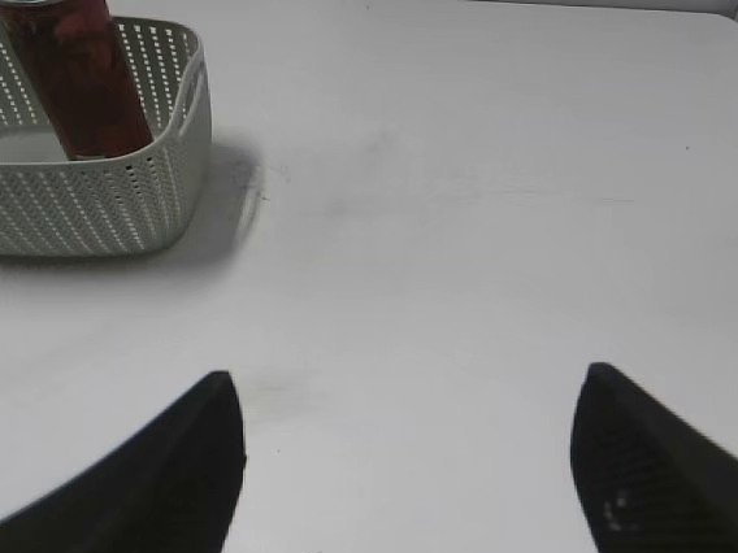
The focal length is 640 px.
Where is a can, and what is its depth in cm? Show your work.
Position in the image: (85, 78)
Edges: (33, 89), (124, 54)
Size in the image = √((124 − 33)² + (89 − 54)²) = 97 px
Real size ≈ 5.1 cm
Distance = focal length × real size / size in the image = 640 × 5.1 / 97 = 33.6 cm
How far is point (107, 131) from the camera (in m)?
0.372
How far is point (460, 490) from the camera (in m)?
0.316
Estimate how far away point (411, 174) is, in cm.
46.6
